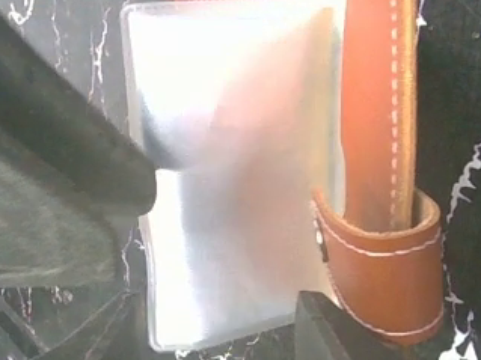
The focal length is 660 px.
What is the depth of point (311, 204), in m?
0.161
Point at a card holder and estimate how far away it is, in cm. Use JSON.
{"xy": [272, 80], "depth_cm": 15.1}
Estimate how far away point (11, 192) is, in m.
0.122
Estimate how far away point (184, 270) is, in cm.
16.4
